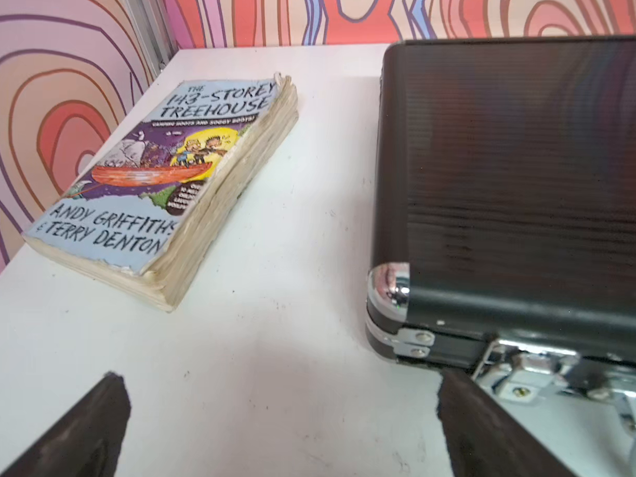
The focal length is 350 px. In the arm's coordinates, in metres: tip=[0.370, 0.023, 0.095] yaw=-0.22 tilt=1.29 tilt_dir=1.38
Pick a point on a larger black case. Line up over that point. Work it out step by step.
Larger black case: at (575, 192)
Spot straight below the gripper: (295, 470)
Gap right in the picture ≈ 0.130 m
Gap up in the picture ≈ 0.077 m
Picture right, in the arm's axes = (cos(yaw), sin(yaw)) = (cos(-0.22), sin(-0.22)) = (0.976, -0.218)
Picture up, in the arm's axes = (-sin(yaw), cos(yaw)) = (0.218, 0.976)
Move = gap right × picture right + gap up × picture up = 0.130 × (0.976, -0.218) + 0.077 × (0.218, 0.976) = (0.144, 0.047) m
Target = tip + move = (0.370, 0.023) + (0.144, 0.047) = (0.514, 0.070) m
Length of the move = √(0.144² + 0.047²) = 0.151 m
Lined up before moving (within 0.02 m)? 0.151 ≥ 0.02, so no
